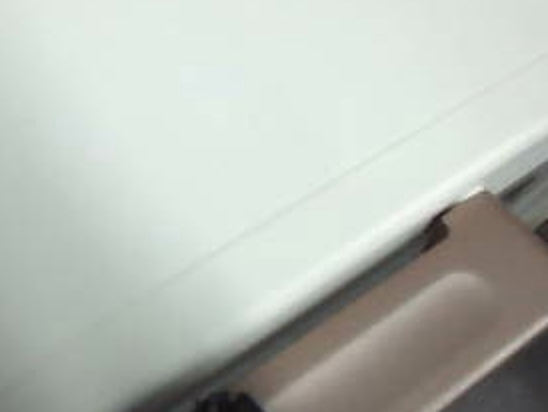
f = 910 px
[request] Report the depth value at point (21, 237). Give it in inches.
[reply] Roughly 5.4 inches.
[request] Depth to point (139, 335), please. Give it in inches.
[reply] 5.3 inches or so.
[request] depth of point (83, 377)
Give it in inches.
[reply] Approximately 5.1 inches.
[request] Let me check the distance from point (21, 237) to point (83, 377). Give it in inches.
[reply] Looks like 1.0 inches.
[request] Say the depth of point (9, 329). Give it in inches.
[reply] It's about 5.2 inches away.
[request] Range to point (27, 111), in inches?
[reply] It's roughly 5.8 inches from the lens.
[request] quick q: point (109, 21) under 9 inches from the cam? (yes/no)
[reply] Yes.
